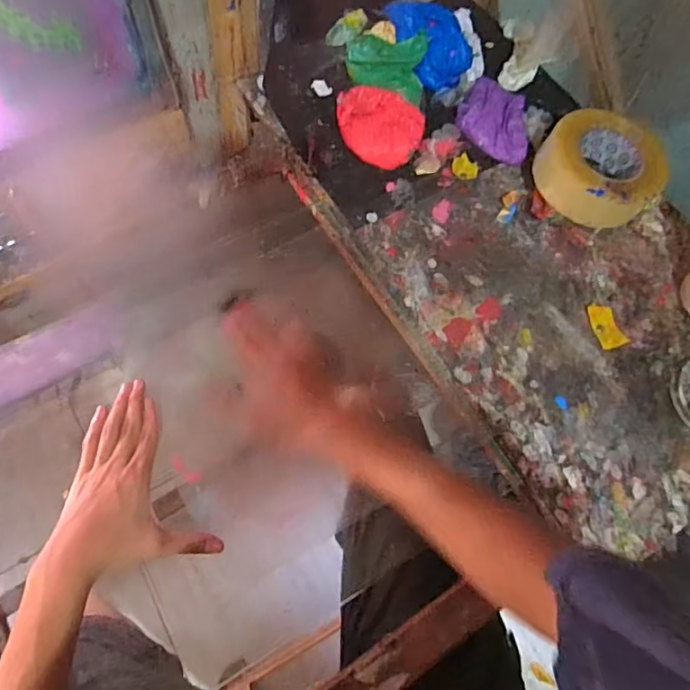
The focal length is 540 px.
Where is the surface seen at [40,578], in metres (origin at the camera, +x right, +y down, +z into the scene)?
(-0.251, 0.191, 0.440)

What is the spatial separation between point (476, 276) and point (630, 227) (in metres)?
0.226

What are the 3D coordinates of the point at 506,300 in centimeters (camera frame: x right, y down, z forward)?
(18.8, -5.5, 64.9)

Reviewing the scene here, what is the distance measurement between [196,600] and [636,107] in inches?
48.27

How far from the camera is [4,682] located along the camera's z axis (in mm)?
402

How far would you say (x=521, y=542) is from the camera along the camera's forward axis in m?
0.446

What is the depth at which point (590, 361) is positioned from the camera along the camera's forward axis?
2.062ft

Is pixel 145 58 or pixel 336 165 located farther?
pixel 336 165

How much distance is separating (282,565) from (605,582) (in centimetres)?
82.5

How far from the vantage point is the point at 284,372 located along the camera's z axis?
559 millimetres

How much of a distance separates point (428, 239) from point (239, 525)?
27.07 inches

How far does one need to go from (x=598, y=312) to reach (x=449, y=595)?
36.1 centimetres

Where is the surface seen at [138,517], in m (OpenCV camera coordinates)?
(-0.189, 0.155, 0.490)

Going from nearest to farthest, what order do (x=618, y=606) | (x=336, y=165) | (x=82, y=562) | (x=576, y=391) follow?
(x=618, y=606) → (x=82, y=562) → (x=576, y=391) → (x=336, y=165)

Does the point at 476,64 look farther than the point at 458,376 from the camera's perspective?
Yes

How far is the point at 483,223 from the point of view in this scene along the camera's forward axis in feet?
2.264

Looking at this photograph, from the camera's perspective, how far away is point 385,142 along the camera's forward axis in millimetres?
683

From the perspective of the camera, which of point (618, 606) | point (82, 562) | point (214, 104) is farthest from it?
point (214, 104)

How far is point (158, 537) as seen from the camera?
1.584ft

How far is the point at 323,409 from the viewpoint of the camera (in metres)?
0.571

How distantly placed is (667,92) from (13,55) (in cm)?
101.1

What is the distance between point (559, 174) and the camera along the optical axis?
663 millimetres

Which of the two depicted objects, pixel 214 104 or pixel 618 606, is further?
pixel 214 104
